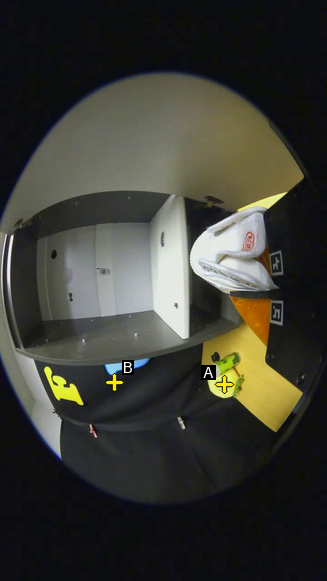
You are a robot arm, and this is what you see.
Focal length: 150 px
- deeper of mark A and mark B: Mark B.
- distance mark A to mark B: 0.585 meters.
